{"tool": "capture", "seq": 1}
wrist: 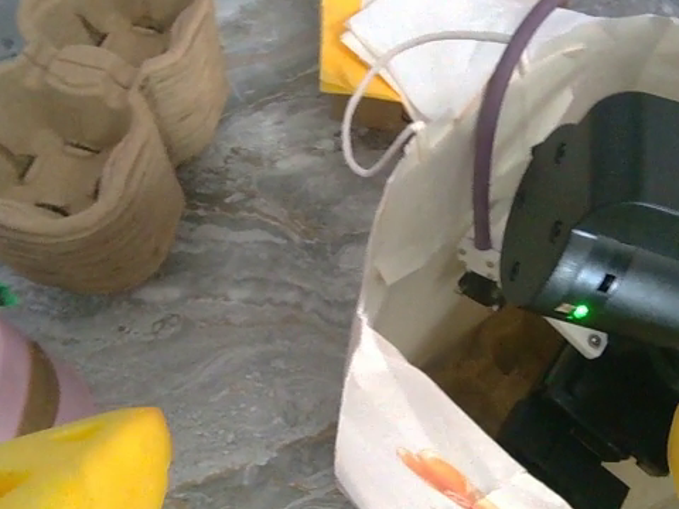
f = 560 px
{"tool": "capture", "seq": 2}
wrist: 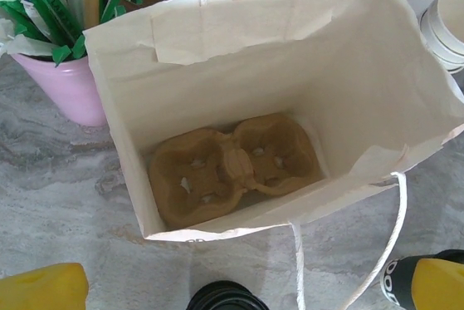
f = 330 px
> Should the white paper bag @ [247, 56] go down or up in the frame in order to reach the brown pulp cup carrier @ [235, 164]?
Down.
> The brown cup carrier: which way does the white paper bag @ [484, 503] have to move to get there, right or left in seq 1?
Left.
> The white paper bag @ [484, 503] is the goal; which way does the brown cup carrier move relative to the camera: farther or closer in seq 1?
Closer.
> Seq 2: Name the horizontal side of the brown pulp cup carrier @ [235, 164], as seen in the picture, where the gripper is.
Right.
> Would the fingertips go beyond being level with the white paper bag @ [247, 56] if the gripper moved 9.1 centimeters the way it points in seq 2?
No.
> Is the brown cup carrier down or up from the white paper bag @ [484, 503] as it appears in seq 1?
Up.
